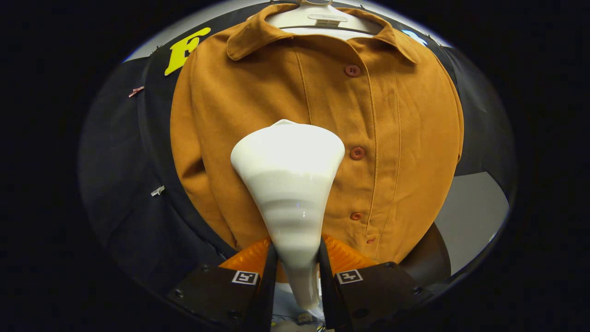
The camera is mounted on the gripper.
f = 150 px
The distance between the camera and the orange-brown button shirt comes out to 11.8 cm.
